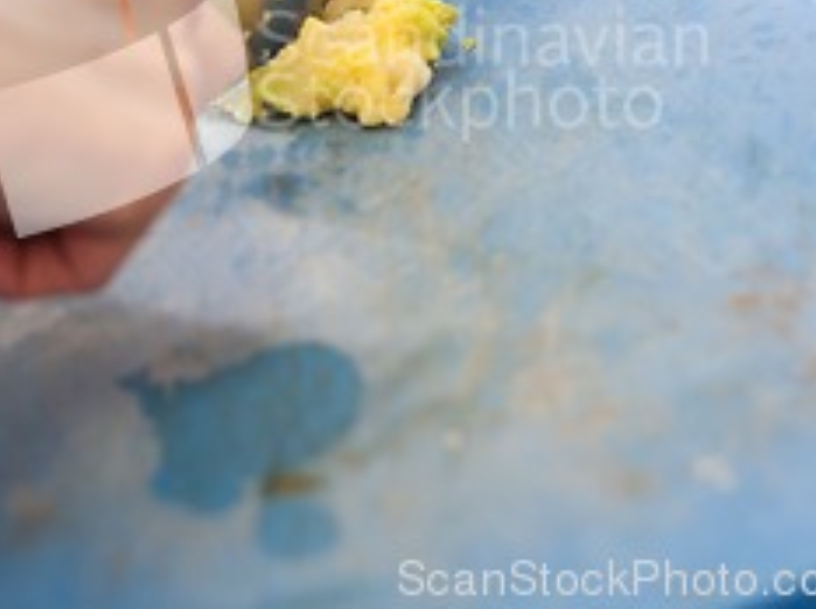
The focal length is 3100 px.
Q1. Camera distance of the spot at (754, 22)?
A1. I'd say 100.7 cm.

Q2. how far is it the food crumb on board at (358, 54) to the spot at (334, 169)
A2. Estimated: 4.4 cm.

Q3. Checking: how far is the spot at (569, 274) from my camera right now?
A3. Depth: 92.2 cm.

Q4. Need depth of the food crumb on board at (358, 54) from the camera.
A4. Around 99.8 cm.

Q5. Depth to the spot at (138, 330), please.
A5. It's 91.9 cm away.

